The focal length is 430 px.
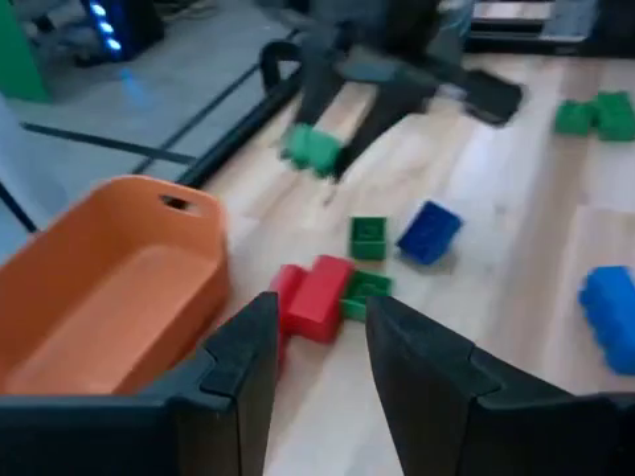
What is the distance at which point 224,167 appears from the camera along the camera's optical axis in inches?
19.97

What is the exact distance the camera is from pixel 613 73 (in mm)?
553

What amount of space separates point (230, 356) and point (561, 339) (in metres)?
0.30

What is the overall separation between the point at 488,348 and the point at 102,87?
3.43 m

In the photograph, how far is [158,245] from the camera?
1.341ft

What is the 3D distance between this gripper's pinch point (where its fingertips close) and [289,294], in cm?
21.8

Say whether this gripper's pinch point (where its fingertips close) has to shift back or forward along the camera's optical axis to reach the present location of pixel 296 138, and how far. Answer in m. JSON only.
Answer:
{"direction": "forward", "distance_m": 0.175}

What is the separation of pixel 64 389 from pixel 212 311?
0.12m

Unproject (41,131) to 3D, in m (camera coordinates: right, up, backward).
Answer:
(-1.813, 0.701, -2.668)

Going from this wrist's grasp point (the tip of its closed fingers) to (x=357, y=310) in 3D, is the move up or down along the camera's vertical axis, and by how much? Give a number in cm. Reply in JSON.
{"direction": "down", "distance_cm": 3.3}

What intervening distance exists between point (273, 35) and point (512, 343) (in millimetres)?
3518

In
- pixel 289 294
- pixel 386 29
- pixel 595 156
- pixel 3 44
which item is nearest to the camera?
pixel 386 29

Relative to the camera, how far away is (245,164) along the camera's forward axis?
0.51 meters

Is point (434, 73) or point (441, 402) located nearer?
point (441, 402)

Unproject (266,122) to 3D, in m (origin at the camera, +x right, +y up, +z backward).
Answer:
(-0.069, 0.154, -0.568)

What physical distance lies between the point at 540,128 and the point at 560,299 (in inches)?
9.34

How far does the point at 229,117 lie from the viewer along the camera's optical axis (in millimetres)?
2476

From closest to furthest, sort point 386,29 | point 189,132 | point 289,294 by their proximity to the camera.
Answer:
point 386,29
point 289,294
point 189,132

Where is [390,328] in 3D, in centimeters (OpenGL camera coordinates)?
(1.4, -1.8, -8.7)

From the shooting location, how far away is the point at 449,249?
37.7 cm

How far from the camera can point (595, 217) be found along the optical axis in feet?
1.26

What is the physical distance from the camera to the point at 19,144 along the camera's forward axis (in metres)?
1.17

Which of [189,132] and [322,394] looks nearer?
[322,394]

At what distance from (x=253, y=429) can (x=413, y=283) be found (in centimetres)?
29.4

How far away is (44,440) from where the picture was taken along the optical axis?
0.110ft

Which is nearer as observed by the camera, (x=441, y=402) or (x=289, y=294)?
(x=441, y=402)

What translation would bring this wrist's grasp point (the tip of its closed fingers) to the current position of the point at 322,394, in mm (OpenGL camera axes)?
(1, -87, -184)
